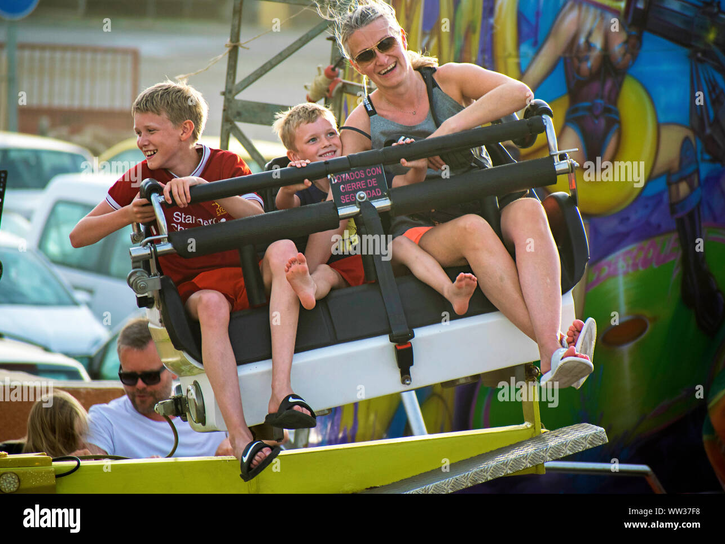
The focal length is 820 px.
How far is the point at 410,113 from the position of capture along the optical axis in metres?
3.12

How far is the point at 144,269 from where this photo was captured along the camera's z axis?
2722 mm

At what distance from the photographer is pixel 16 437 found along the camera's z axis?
4.81m

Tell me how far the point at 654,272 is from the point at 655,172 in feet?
1.94

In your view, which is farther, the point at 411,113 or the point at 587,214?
the point at 587,214

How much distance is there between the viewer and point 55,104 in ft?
84.7

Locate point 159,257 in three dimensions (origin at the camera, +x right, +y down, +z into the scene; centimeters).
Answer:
(-73, -5, 295)

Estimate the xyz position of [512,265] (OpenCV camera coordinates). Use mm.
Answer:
(506, -22, 2778)

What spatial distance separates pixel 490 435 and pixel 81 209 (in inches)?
328

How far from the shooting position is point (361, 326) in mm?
2736

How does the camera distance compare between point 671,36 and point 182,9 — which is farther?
point 182,9

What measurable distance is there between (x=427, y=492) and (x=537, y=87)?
3.13 m

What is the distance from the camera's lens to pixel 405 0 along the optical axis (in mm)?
5856

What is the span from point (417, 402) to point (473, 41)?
95.4 inches

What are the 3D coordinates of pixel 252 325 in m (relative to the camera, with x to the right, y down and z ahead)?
(-0.37, 0.18, 2.73)

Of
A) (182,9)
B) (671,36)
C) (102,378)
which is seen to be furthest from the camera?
(182,9)

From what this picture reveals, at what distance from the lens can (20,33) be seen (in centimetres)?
2711

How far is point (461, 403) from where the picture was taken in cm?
547

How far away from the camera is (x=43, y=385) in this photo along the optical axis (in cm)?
491

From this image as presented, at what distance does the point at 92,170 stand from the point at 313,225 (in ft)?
46.4

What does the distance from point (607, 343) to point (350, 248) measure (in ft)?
8.17
